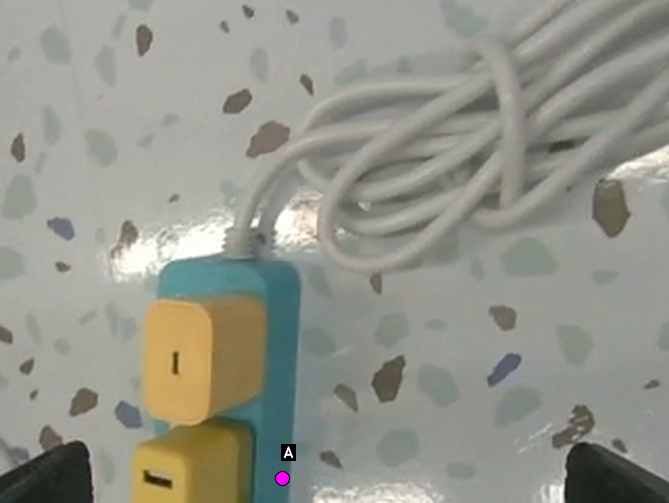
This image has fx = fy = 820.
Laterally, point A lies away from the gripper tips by 2.0 centimetres left.
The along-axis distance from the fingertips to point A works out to 10.4 centimetres.
